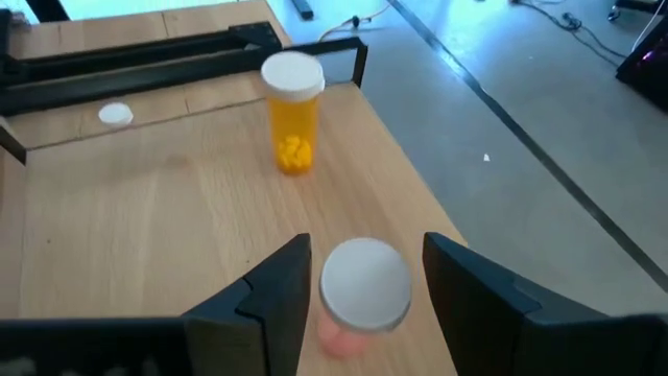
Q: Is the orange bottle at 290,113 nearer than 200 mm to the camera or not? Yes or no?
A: yes
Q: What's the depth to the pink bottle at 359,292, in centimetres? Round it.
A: It's about 9 cm away.
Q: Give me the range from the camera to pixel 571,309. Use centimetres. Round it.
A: 6 cm from the camera.
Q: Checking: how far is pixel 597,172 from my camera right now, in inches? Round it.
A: Around 63 in.
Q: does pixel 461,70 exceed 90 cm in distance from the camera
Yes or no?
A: yes
